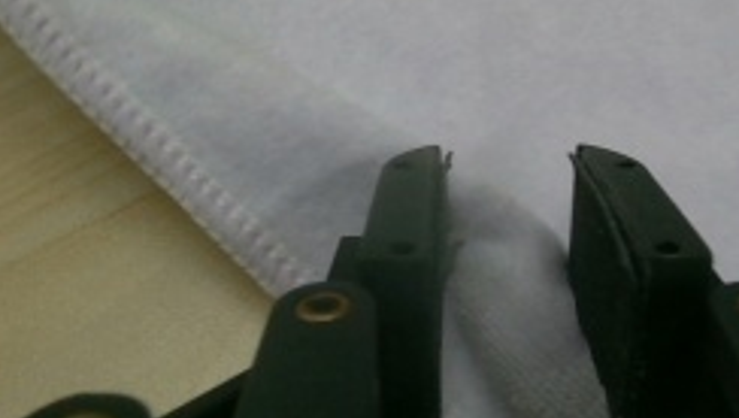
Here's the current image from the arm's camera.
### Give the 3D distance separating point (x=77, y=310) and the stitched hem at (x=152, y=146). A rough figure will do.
approx 3 centimetres

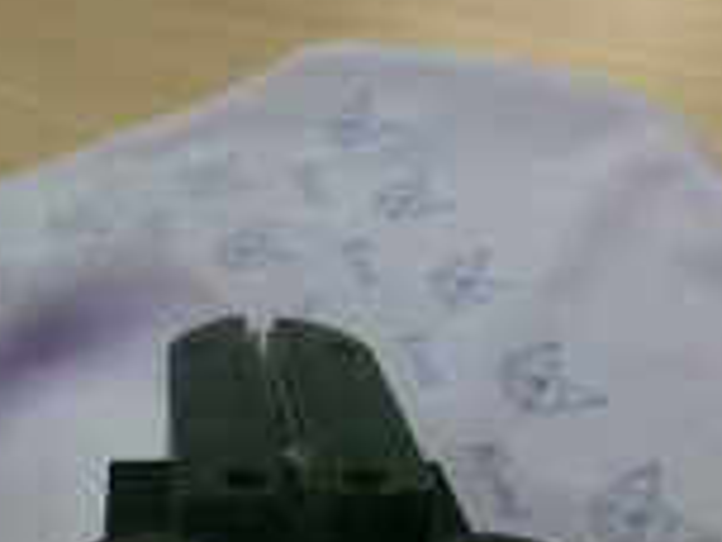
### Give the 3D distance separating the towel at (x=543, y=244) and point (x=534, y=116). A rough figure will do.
approx 7 centimetres

